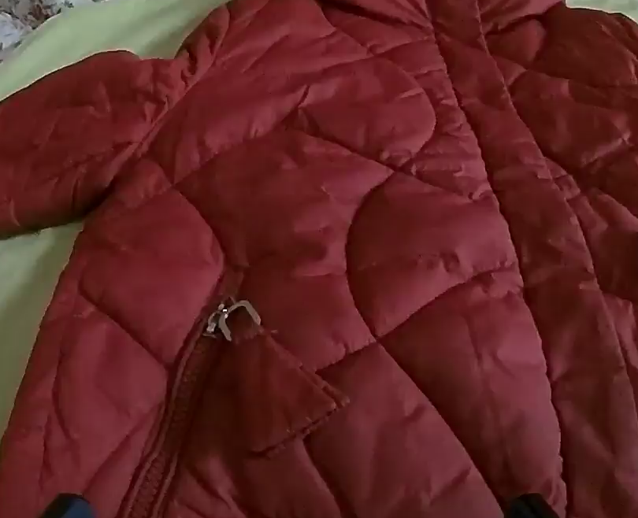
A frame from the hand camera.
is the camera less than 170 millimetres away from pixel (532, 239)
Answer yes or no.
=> No
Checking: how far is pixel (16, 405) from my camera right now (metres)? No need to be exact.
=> Roughly 0.17 metres
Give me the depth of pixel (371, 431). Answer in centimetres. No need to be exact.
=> Roughly 17 centimetres
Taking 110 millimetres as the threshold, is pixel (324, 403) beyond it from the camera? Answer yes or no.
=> Yes
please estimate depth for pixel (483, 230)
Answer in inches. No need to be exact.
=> Roughly 9 inches
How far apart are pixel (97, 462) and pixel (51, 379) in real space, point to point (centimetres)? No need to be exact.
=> Roughly 4 centimetres
